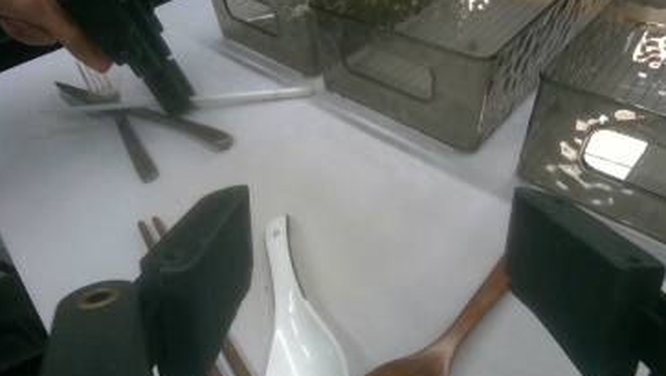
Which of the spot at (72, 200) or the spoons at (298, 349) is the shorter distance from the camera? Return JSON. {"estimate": "spoons at (298, 349)"}
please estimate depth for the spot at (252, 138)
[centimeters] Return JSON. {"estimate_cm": 32.4}
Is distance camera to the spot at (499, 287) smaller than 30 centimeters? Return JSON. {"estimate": true}
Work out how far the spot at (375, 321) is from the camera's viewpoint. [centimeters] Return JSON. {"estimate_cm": 21.0}
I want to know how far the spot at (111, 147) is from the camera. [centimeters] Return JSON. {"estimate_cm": 33.7}
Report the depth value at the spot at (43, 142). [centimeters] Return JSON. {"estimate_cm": 35.4}
